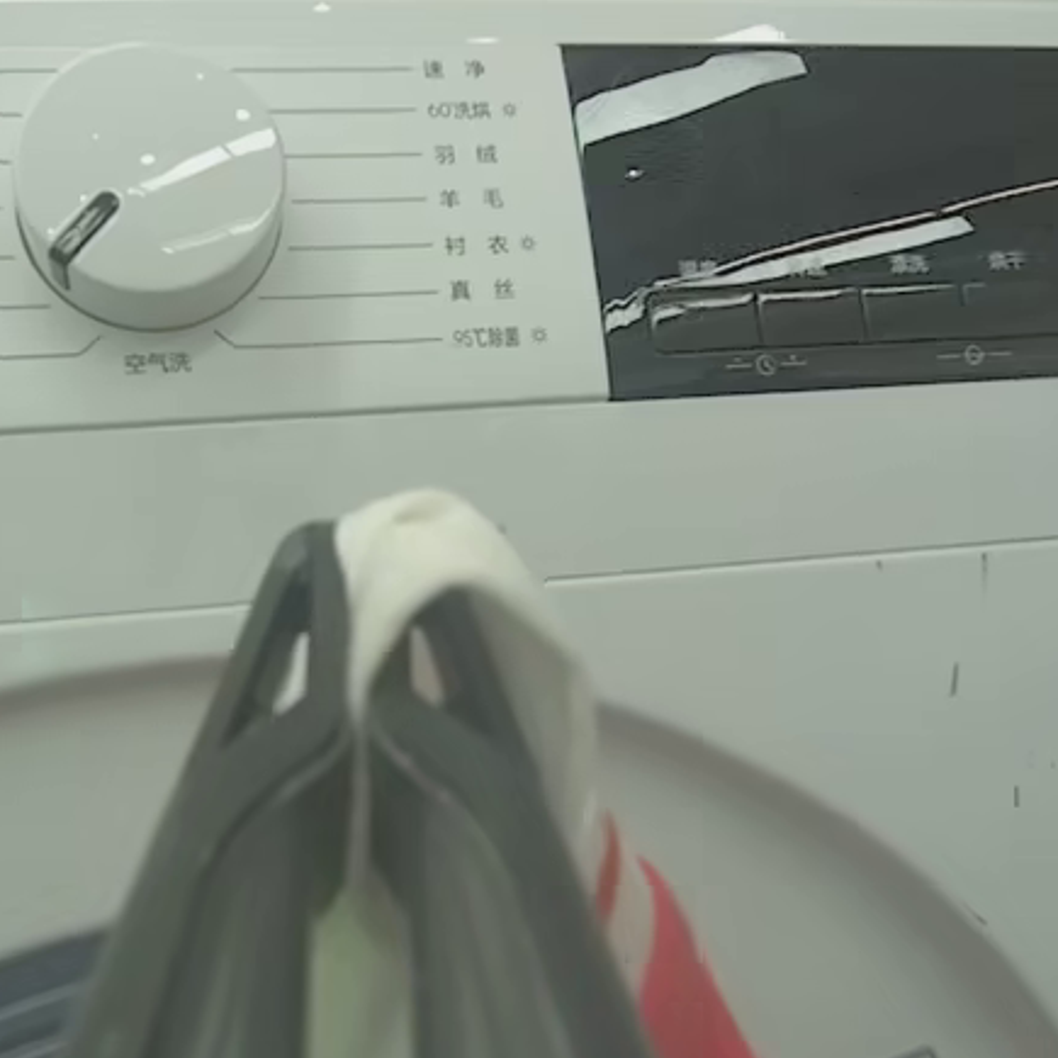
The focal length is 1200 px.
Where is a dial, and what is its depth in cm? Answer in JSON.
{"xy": [147, 186], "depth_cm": 23.8}
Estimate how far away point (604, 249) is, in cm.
27.1
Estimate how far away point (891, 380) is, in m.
0.278
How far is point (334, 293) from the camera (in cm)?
25.9
